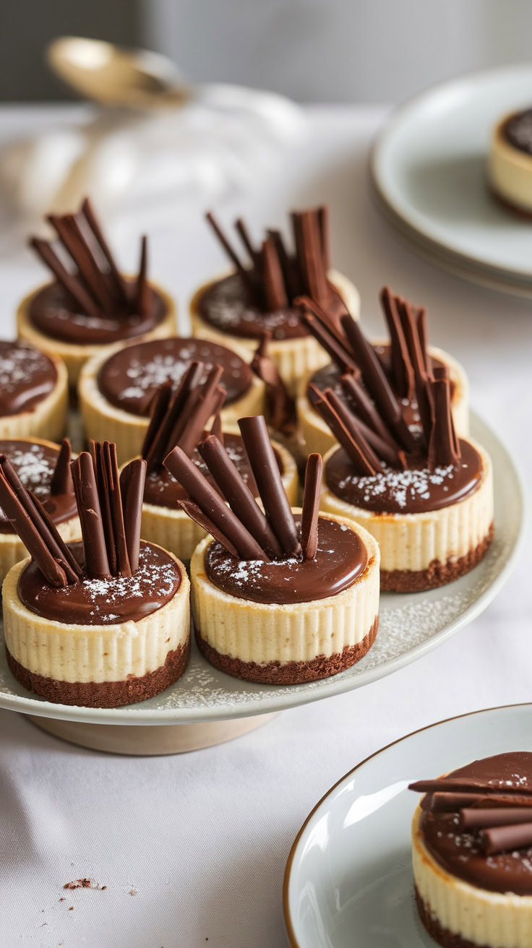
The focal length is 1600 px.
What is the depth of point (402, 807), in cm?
53.1
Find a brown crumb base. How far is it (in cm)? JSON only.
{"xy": [104, 688], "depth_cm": 55.5}
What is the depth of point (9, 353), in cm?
69.7
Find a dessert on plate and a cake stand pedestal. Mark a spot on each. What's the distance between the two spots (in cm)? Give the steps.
Dessert on plate: pixel (406, 473), depth ≈ 61.1 cm
Cake stand pedestal: pixel (149, 734), depth ≈ 58.3 cm
Gap in the image plane ≈ 13.5 cm
Depth gap = 61.1 - 58.3 = 2.8 cm
Distance = sqrt(gap in the image plane^2 + depth gap^2) = sqrt(13.5^2 + 2.8^2) = 13.8 cm
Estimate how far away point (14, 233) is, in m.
0.889
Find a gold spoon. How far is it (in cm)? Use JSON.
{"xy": [116, 74], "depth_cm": 97.3}
